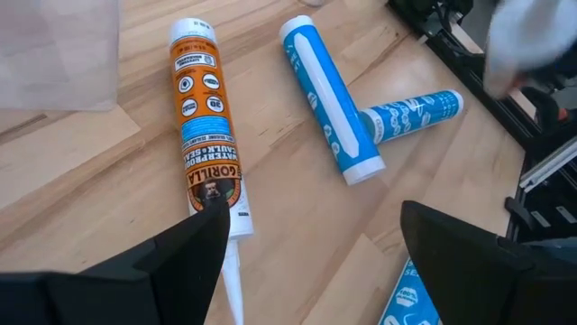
Question: Can you see if the tube at pixel (x=215, y=180) is left of the fingertips?
Answer: Yes

Question: Can you see if the white nozzle at pixel (x=231, y=265) is left of the fingertips?
Answer: Yes

Question: Tell me whether the jaws would still fall short of the white nozzle at pixel (x=231, y=265) once pushed 4.6 cm along their axis.
Answer: Yes

Question: After going 5 cm forward, am I still short of the tube at pixel (x=215, y=180)?
Answer: Yes

